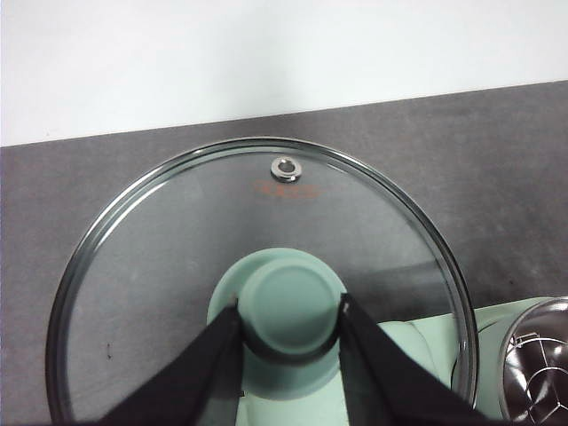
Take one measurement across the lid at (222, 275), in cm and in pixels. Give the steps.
True size ≈ 15.5 cm
Edges: (60, 284), (456, 264)
Size in pixels = √((456 - 60)² + (284 - 264)²) = 397 px
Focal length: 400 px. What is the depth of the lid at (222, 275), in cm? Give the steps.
Depth = focal length × true size / size in pixels = 400 × 15.5 / 397 = 15.6 cm
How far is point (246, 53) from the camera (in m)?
0.464
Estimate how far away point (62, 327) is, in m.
0.144
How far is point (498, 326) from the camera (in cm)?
34.2
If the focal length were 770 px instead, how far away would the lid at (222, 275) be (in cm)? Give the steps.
Depth = focal length × true size / size in pixels = 770 × 15.5 / 397 = 30.1 cm
